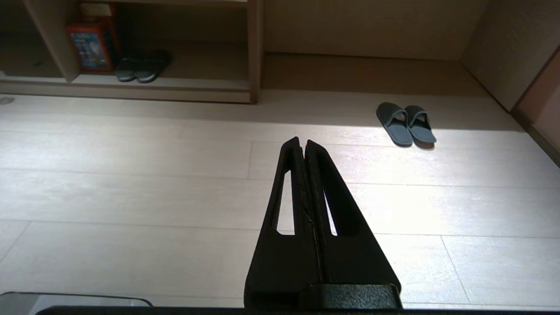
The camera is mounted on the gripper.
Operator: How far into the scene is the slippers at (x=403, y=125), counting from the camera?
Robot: about 3.9 ft
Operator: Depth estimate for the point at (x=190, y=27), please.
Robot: about 5.0 ft
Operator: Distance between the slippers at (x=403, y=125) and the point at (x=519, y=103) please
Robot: about 1.9 ft
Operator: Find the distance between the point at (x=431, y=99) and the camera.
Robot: about 4.5 ft
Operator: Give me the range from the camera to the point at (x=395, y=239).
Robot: about 2.7 ft
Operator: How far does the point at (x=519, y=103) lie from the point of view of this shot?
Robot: about 4.1 ft
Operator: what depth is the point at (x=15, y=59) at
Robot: about 4.4 ft
